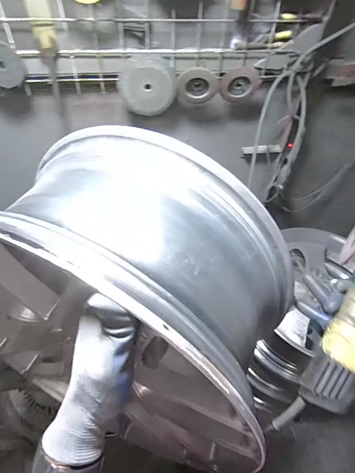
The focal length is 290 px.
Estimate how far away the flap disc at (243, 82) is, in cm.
66.8
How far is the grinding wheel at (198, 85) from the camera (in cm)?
65.3
